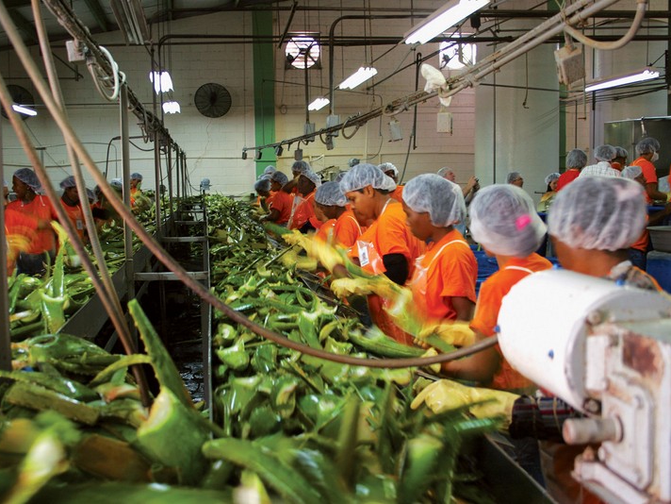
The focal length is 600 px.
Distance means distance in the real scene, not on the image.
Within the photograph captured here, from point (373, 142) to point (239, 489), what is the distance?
54.6 ft

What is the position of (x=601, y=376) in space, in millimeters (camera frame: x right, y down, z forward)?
(385, 179, 873)

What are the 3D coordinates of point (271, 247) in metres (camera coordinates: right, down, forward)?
(-0.52, -0.03, 4.94)

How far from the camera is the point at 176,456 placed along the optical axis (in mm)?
1040

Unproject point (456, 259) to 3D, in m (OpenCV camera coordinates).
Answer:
(0.52, 0.03, 2.58)

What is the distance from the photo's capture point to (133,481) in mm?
1035

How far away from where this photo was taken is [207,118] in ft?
53.5

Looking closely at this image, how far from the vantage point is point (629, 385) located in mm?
818

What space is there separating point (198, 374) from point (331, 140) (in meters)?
4.91

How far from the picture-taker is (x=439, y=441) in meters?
1.23

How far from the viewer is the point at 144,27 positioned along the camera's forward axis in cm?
317

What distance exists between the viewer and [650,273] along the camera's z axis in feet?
19.0

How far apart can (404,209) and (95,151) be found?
1419 centimetres

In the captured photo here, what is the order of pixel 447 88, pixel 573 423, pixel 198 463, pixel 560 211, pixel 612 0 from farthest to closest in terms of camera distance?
pixel 447 88 → pixel 612 0 → pixel 560 211 → pixel 198 463 → pixel 573 423

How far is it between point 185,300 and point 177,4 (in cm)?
1018

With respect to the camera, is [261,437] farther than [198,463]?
Yes

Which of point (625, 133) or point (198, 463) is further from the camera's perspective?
point (625, 133)

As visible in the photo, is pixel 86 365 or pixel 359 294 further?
pixel 359 294

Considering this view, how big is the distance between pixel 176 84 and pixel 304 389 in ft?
51.6

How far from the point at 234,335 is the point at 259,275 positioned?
4.32 feet

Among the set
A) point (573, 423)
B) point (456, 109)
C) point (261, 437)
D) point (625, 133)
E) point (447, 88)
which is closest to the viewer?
point (573, 423)

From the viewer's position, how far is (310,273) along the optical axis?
157 inches

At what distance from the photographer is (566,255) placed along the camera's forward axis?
5.90ft
